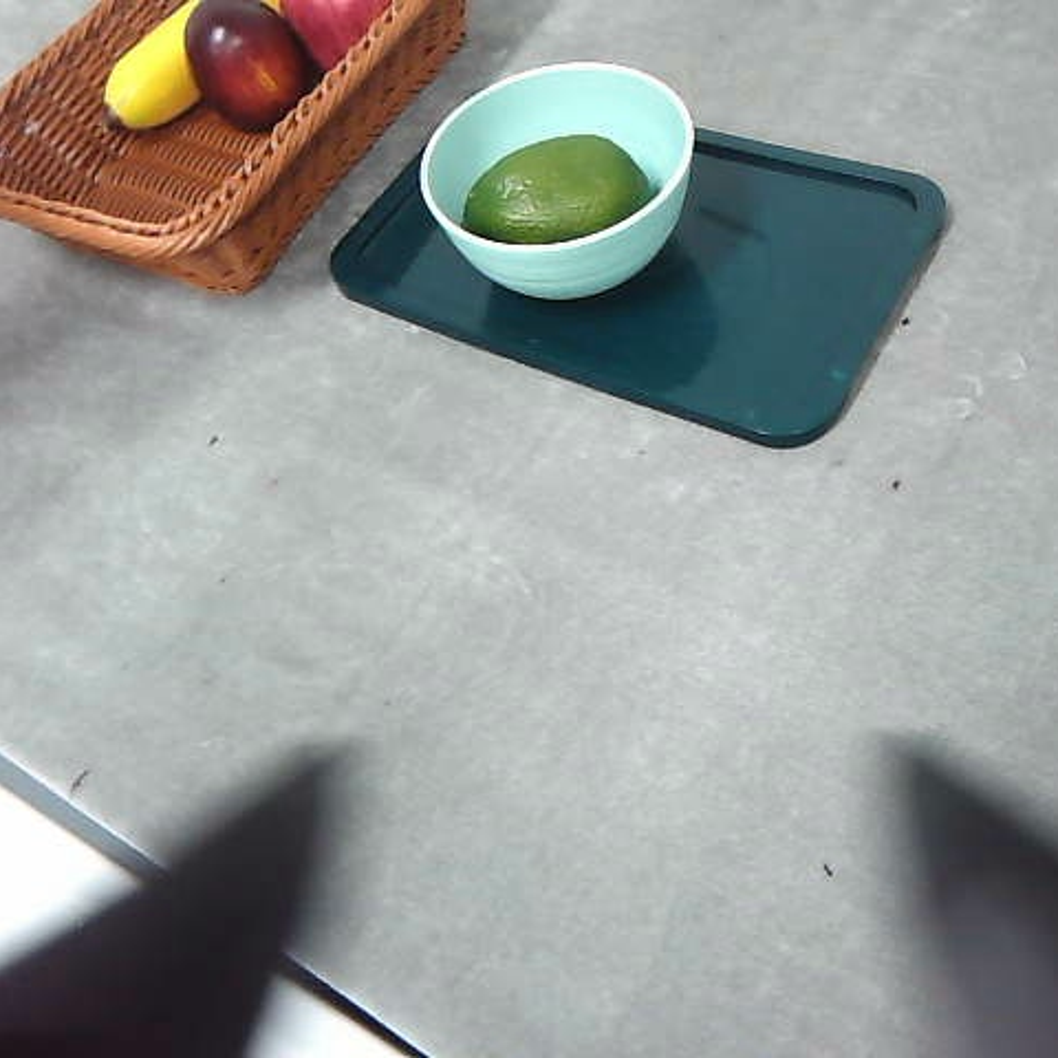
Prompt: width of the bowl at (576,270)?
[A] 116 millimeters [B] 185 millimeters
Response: [A]

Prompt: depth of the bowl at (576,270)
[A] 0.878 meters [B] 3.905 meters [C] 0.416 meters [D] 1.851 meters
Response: [C]

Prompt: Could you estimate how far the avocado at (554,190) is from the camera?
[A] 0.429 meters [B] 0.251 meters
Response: [A]

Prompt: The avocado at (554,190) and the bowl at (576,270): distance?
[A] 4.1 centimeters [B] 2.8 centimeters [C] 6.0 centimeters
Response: [A]

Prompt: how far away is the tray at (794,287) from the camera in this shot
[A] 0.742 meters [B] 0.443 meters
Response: [B]

